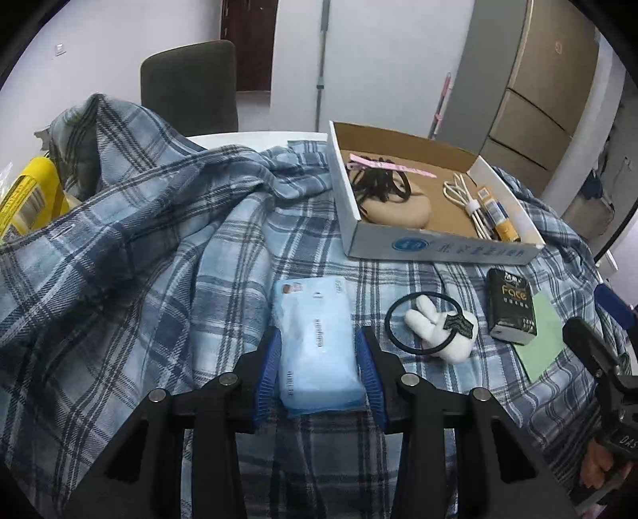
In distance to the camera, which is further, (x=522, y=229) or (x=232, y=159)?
(x=522, y=229)

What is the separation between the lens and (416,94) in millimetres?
993

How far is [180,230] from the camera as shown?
16.2 centimetres

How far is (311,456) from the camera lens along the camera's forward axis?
0.10 metres

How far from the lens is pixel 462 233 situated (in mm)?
232

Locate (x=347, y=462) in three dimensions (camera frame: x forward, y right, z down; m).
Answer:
(0.103, 0.016, 0.105)

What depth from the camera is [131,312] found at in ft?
0.43

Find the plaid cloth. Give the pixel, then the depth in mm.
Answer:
(160, 256), 152 mm

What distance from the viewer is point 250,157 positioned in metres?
0.21

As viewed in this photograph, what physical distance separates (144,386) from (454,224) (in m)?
0.30

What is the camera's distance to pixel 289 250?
190 mm

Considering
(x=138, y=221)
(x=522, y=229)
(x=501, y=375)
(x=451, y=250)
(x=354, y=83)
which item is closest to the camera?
(x=138, y=221)

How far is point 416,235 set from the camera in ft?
0.55

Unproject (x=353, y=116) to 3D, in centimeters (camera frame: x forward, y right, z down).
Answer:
(113.4, 19.1, -82.9)

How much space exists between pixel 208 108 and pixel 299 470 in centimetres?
102.1

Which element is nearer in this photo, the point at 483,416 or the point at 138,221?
the point at 483,416

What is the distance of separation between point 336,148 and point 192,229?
0.495 feet

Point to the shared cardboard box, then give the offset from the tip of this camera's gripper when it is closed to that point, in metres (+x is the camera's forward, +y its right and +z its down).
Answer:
[439,252], offset (0.057, 0.101, -0.049)

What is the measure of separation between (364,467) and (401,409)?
2.89 inches
